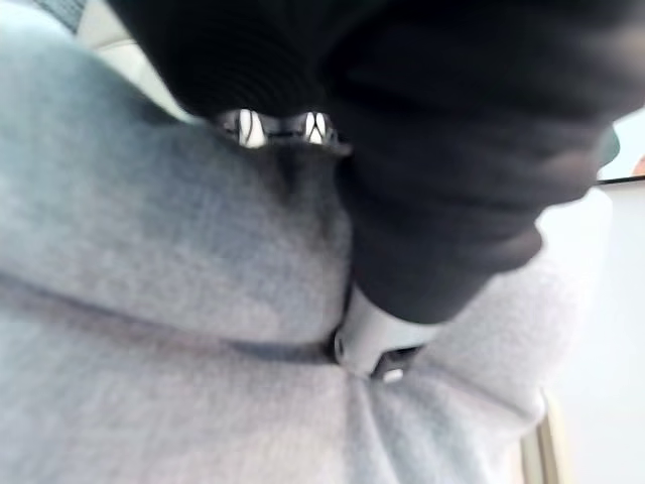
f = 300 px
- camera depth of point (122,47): 33.4 cm
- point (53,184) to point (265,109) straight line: 5.4 cm
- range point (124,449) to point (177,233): 5.4 cm
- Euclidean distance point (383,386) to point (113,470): 7.9 cm
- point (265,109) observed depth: 8.6 cm
